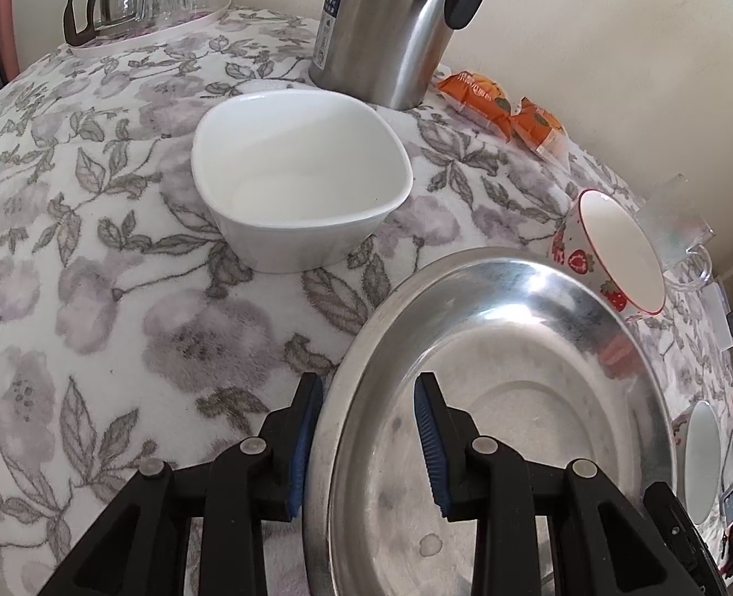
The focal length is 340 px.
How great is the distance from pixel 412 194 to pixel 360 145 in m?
0.067

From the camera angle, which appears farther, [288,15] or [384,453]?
[288,15]

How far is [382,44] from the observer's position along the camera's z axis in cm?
23.4

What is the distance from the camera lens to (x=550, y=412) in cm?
17.0

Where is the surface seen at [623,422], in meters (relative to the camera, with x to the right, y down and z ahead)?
(0.177, 0.086, 0.173)

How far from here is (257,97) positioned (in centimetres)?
16.9

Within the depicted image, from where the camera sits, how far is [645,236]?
0.228 meters

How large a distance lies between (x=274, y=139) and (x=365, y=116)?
61 mm

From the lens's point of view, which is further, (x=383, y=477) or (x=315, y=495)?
(x=383, y=477)

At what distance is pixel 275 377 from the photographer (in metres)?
0.164

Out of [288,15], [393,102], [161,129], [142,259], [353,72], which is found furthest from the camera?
[288,15]

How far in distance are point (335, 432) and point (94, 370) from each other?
0.464 ft

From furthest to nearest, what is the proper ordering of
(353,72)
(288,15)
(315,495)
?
(288,15), (353,72), (315,495)

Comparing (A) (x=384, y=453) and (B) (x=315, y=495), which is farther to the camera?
(A) (x=384, y=453)

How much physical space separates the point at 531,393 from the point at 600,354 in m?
0.064

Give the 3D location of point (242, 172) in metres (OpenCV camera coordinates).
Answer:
(-0.083, -0.084, 0.207)

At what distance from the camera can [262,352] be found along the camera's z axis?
169mm

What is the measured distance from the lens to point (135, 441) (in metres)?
0.129

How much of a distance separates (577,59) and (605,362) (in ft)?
1.438

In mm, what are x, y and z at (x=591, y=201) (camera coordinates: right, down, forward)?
(189, -81, 231)

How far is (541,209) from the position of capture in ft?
0.936

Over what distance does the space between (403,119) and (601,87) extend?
1.177ft

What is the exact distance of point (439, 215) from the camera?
0.244m
